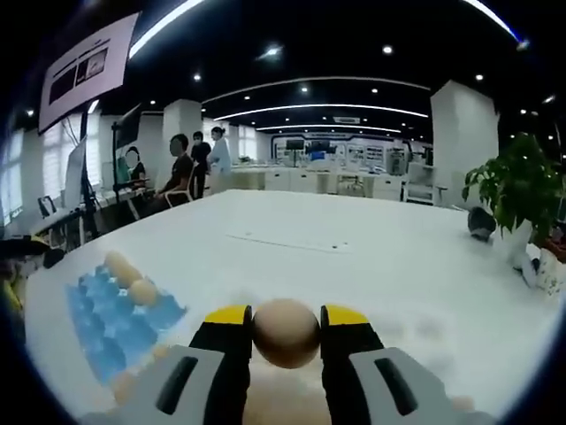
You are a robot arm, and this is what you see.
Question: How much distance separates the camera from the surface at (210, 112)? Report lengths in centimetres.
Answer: About 487 cm

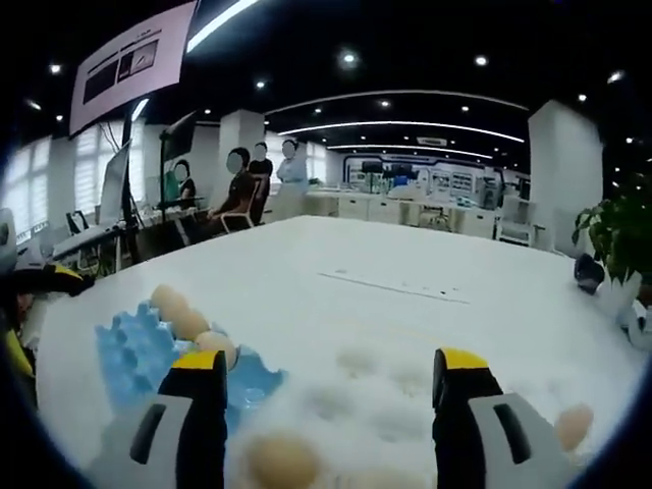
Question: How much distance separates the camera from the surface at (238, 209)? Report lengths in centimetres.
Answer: About 195 cm

